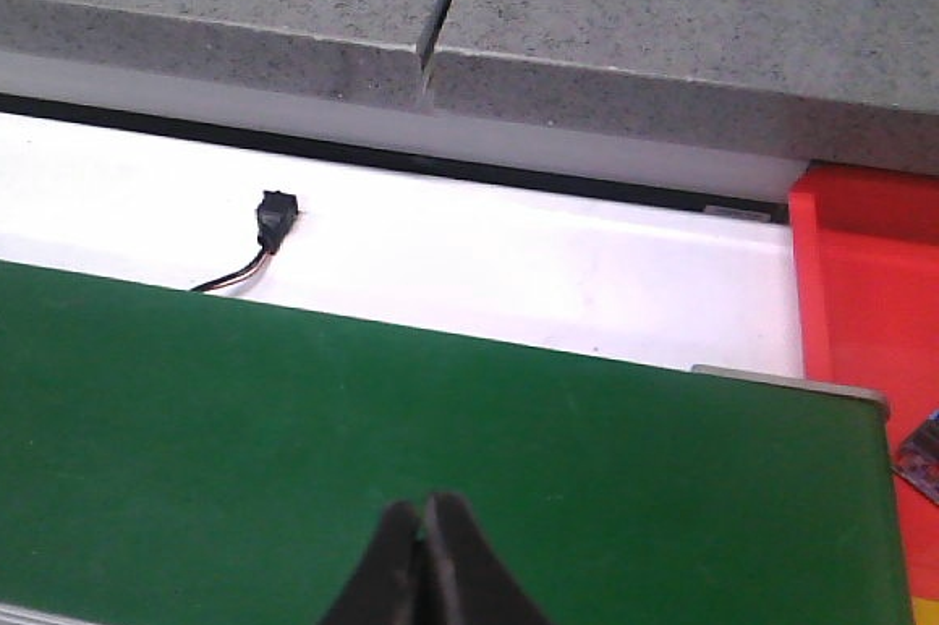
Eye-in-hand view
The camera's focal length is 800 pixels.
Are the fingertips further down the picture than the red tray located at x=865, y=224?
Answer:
yes
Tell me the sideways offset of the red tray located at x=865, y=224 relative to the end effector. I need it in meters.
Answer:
right 0.255 meters
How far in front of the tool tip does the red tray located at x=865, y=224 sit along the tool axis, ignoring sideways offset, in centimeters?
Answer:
36.5 centimeters
